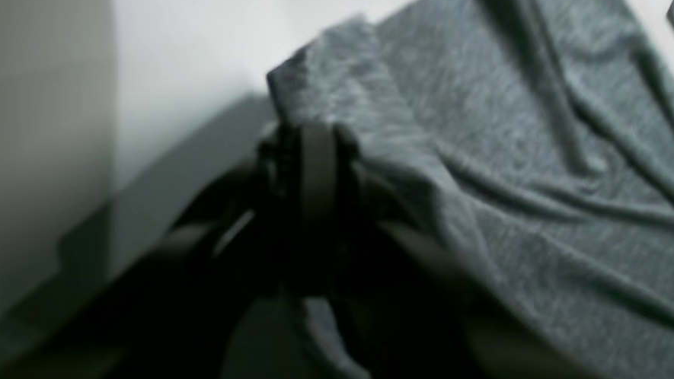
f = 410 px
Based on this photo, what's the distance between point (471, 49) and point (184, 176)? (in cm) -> About 20.6 centimetres apart.
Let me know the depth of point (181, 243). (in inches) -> Looks like 2.8 inches.
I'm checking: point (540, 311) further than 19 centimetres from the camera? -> yes
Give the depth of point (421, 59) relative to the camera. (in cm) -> 26.4 centimetres.
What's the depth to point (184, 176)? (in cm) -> Point (184, 176) sits about 19.4 centimetres away.
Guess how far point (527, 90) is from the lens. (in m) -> About 0.302 metres.
